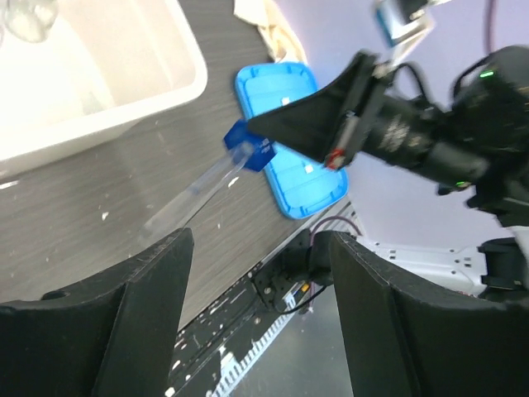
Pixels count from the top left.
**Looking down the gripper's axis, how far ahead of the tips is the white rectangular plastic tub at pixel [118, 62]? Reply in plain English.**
Still 32.7 cm.

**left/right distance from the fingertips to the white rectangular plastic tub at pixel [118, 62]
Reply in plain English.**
Around 19.2 cm to the left.

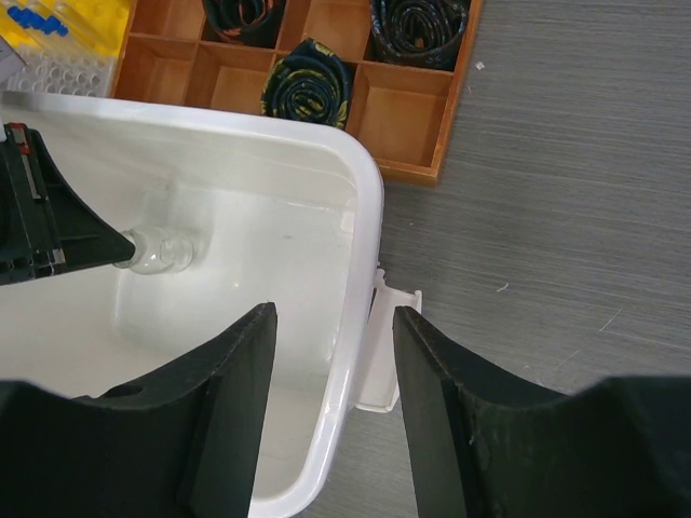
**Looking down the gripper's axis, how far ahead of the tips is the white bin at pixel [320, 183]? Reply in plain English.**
Still 18.0 cm.

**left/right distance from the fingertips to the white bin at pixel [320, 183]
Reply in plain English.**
Around 1.3 cm to the left.

